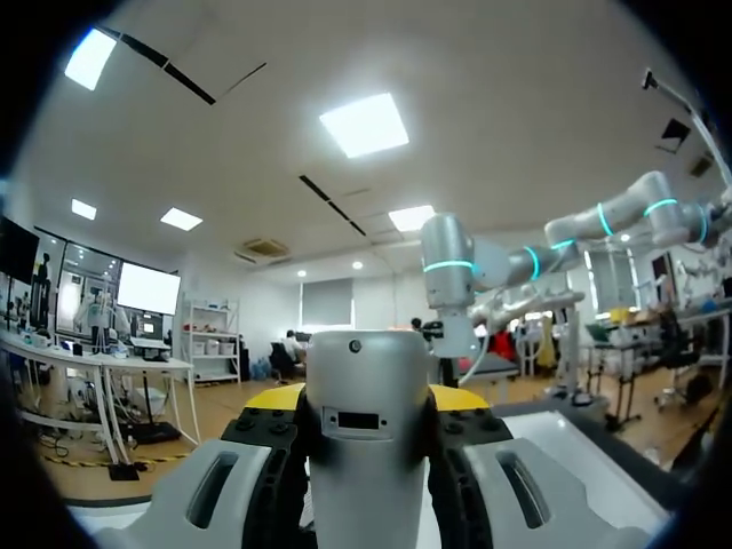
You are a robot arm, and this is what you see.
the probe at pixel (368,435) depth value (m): 0.07
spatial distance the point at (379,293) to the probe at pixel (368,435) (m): 5.15
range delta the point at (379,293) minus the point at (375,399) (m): 5.14
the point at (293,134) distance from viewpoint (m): 1.77
